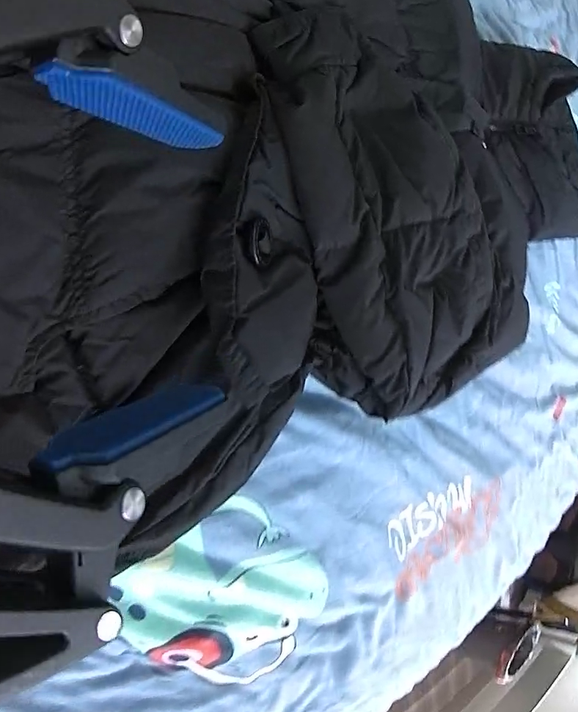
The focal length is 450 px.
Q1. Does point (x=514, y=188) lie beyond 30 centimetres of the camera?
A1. Yep

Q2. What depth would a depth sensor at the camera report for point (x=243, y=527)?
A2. 31.7 centimetres

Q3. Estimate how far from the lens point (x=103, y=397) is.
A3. 23.6 centimetres

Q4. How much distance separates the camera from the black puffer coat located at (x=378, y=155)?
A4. 28.4 centimetres

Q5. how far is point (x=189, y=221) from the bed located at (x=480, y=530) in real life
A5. 49.9 centimetres

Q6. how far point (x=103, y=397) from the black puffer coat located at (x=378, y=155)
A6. 23.5 centimetres

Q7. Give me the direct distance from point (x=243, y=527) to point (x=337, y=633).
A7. 17.3 centimetres

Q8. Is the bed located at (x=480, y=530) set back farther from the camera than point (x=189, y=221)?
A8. Yep

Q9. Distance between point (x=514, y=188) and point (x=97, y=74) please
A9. 51.6 centimetres

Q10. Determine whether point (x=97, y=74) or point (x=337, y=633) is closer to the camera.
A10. Point (x=97, y=74)

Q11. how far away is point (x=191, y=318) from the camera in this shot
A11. 25.2 centimetres

